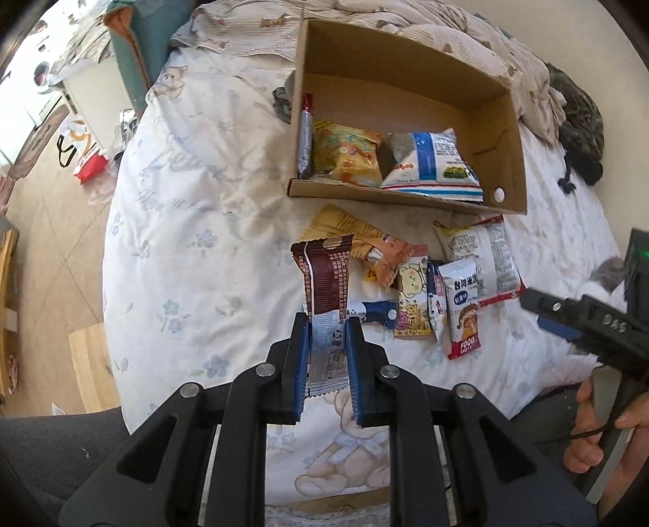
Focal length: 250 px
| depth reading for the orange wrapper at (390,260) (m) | 0.224 |
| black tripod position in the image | no black tripod in this image |
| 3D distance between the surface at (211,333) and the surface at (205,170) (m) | 0.180 |
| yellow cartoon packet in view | yes |
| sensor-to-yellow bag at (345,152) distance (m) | 0.229 |
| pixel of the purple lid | not in this picture |
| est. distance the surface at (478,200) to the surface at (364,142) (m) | 0.133 |
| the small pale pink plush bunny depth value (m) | can't see any small pale pink plush bunny |
